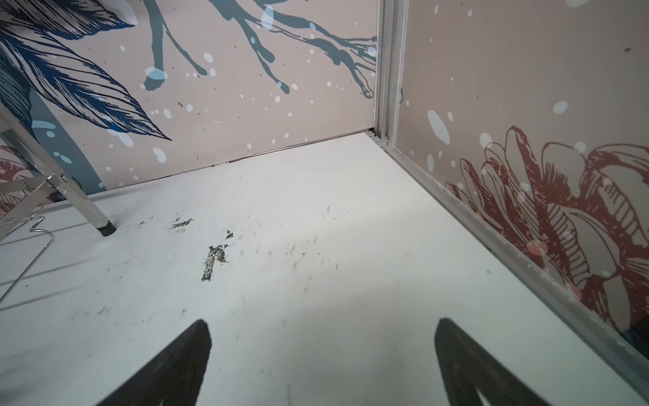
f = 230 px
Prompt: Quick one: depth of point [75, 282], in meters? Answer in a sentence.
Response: The camera sees point [75, 282] at a depth of 0.255m.

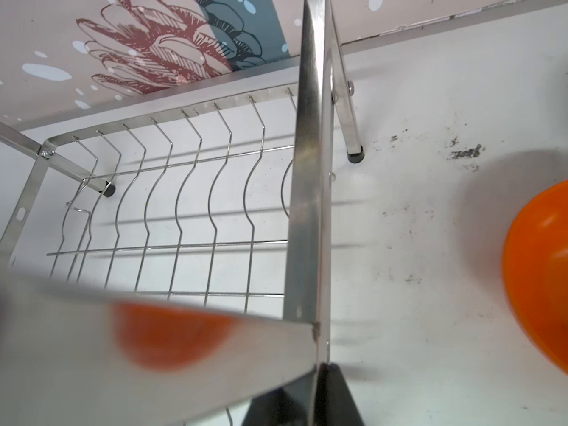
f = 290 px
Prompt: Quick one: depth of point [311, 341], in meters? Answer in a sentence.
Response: The camera sees point [311, 341] at a depth of 0.080m.

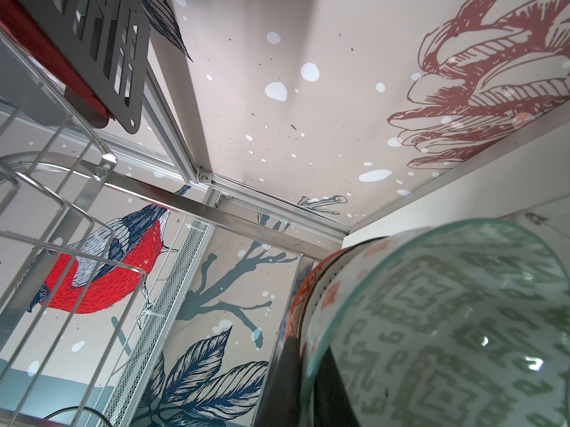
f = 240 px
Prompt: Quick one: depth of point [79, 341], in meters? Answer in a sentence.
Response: The camera sees point [79, 341] at a depth of 0.551m.

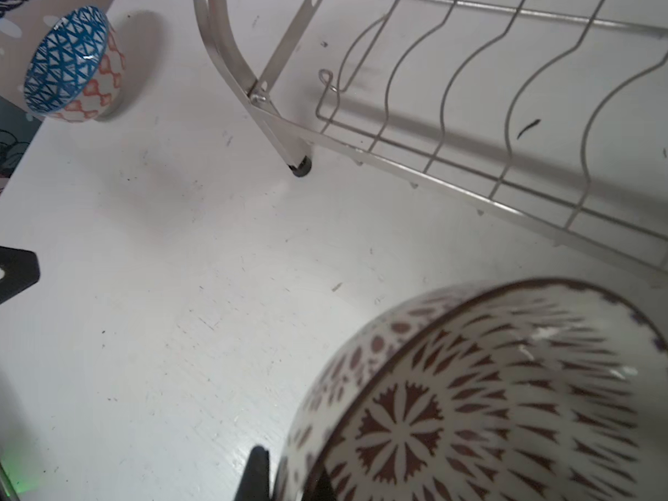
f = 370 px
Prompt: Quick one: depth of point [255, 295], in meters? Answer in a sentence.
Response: The camera sees point [255, 295] at a depth of 0.268m.

